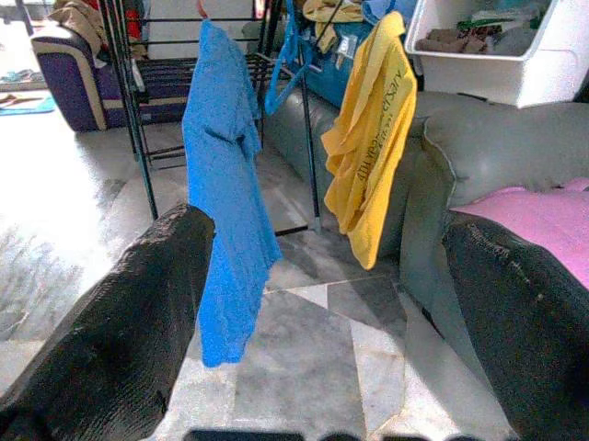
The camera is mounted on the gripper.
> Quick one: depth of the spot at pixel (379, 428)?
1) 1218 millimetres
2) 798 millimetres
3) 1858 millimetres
2
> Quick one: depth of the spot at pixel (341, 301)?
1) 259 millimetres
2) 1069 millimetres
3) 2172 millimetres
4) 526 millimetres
2
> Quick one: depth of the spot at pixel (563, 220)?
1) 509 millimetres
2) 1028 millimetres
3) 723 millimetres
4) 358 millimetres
3
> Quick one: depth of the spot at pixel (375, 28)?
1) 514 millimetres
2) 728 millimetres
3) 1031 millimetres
2
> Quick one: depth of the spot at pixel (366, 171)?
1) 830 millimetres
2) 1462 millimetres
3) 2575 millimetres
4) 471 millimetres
1
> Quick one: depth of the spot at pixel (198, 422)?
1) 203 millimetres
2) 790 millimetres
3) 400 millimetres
2
